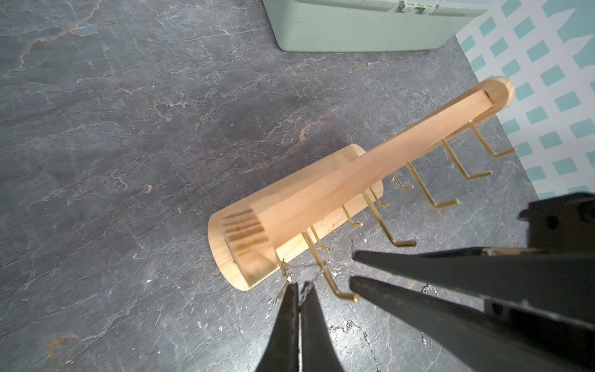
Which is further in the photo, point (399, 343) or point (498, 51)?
point (498, 51)

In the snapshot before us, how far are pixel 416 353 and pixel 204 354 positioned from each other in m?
0.262

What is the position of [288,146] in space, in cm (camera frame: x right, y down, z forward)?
(-1.2, -5.4, 30.2)

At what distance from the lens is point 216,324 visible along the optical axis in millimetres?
222

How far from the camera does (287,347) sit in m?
0.064

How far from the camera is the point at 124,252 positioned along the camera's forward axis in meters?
0.214

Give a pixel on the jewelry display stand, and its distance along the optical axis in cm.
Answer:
(321,195), 9.6 cm

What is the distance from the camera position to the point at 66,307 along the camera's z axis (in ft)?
0.631

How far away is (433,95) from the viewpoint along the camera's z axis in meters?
0.441

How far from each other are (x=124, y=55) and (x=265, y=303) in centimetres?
33.4

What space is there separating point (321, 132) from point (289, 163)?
7.5cm

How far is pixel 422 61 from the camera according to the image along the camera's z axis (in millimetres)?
461

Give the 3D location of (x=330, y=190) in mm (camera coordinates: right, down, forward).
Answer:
(16, 2, 99)

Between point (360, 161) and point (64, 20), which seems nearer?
point (360, 161)

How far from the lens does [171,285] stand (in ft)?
0.719

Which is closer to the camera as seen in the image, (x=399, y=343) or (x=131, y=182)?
(x=131, y=182)

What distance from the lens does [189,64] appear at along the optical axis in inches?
11.31

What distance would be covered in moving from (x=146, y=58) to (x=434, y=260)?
364 millimetres
